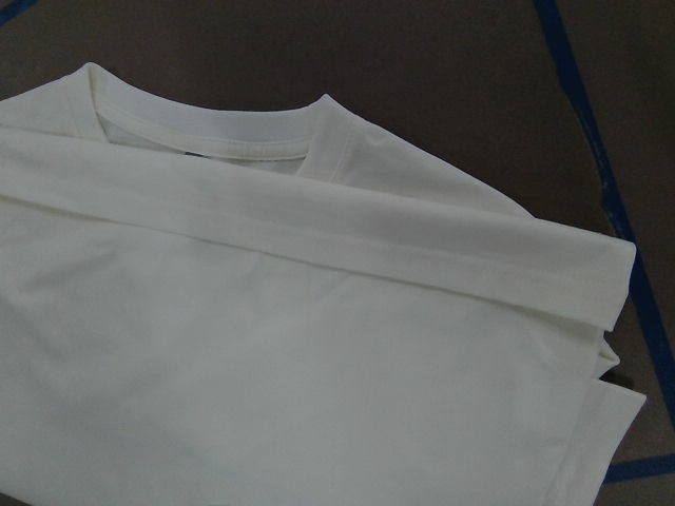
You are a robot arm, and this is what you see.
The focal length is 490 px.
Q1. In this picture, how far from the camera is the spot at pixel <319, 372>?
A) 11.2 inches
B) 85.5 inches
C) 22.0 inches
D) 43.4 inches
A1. A)

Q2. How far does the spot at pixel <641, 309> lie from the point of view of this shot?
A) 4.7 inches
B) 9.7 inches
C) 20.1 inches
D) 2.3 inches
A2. B)

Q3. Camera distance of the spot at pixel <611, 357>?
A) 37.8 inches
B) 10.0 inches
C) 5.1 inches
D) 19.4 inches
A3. B)

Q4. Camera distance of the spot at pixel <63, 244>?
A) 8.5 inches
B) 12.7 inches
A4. B)

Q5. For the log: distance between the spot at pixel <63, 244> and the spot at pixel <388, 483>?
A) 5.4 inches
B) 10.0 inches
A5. B)

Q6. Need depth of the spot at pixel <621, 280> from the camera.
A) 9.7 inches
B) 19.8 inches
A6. A)

